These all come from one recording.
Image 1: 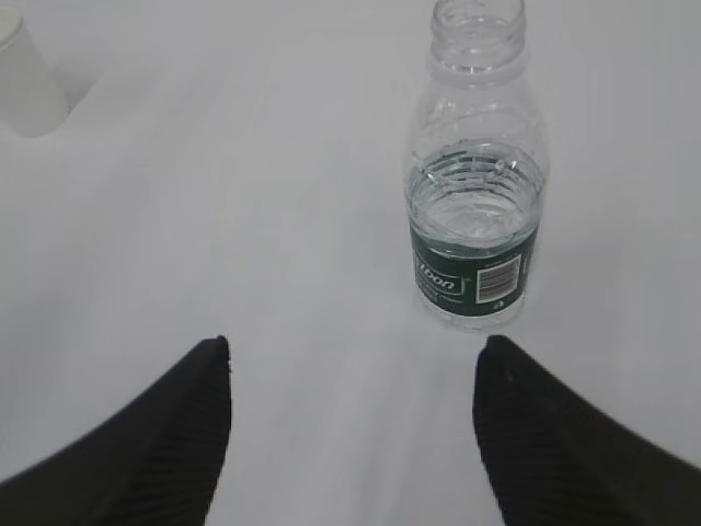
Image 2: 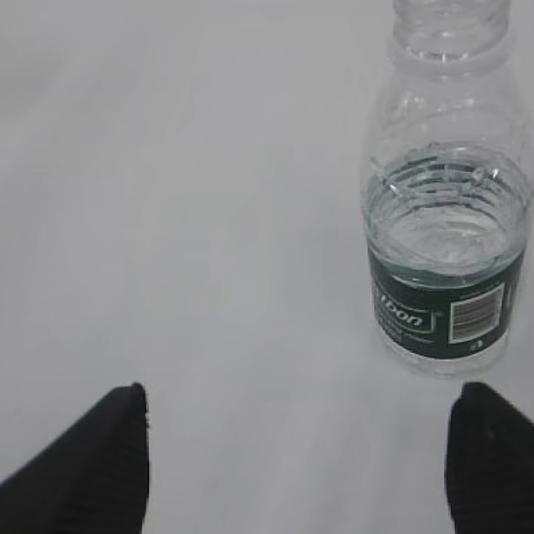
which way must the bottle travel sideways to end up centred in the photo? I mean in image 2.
left
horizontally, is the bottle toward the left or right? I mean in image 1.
right
